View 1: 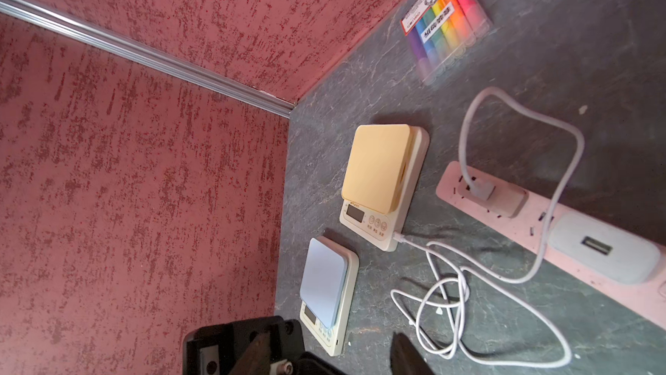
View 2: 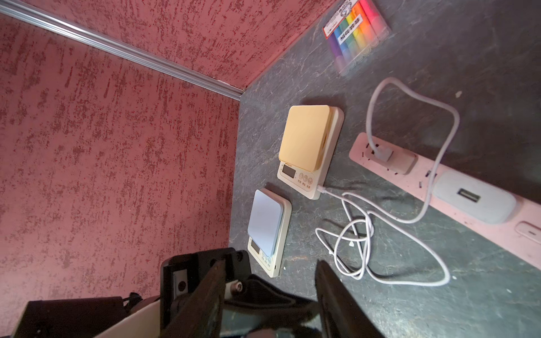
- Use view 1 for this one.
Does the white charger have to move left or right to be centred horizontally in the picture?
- left
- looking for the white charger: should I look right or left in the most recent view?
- right
